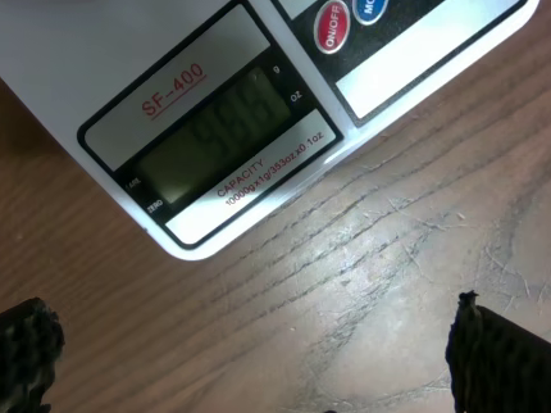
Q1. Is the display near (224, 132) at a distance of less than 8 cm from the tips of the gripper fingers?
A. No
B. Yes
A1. B. Yes

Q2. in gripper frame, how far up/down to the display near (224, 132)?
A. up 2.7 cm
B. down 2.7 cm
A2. A. up 2.7 cm

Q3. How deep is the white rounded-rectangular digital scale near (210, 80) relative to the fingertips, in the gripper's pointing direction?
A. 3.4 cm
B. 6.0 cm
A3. B. 6.0 cm

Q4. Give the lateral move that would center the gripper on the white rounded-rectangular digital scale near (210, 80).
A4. left 1.4 cm

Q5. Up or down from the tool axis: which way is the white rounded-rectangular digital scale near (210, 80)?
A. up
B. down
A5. A. up

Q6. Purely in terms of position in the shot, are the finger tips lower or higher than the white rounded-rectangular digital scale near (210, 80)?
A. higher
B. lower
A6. B. lower

